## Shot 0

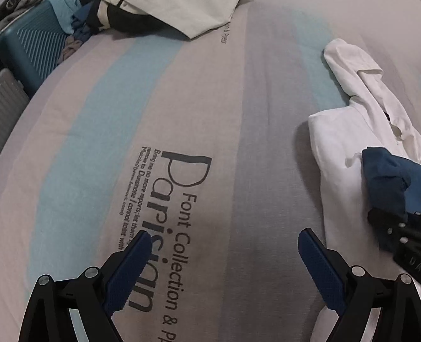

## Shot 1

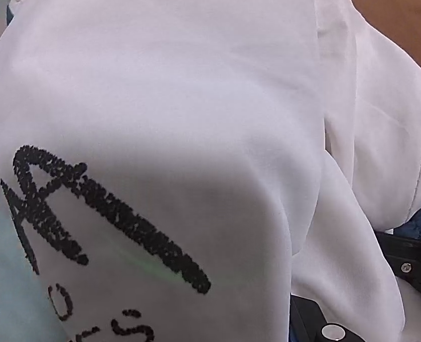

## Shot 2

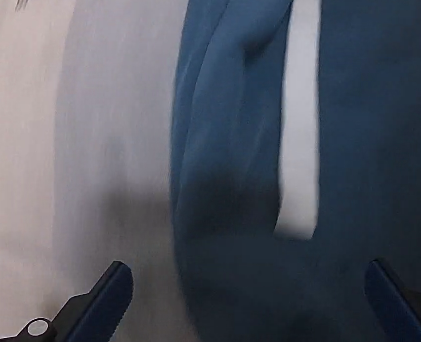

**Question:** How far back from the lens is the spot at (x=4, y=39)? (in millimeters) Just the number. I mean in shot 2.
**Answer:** 151

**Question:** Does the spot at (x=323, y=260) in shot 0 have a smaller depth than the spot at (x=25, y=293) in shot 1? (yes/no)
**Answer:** yes

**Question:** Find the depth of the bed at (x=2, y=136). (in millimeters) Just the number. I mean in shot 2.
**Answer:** 139

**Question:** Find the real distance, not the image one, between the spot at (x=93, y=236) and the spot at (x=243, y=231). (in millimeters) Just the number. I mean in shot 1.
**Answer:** 33

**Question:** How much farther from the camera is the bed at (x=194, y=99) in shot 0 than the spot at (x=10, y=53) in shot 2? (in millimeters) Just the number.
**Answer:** 134

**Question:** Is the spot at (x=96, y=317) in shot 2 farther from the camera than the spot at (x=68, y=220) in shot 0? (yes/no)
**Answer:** no

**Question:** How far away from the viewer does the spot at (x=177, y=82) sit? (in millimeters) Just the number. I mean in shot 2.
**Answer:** 142

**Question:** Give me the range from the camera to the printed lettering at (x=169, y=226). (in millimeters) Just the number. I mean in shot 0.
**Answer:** 196

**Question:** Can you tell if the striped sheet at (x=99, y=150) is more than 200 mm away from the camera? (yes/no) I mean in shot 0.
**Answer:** yes

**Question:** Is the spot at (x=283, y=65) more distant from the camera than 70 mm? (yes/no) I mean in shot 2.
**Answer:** yes

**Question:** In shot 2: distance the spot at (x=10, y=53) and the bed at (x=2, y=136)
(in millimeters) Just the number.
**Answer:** 55

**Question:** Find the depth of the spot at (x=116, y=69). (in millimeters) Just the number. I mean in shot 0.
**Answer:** 332

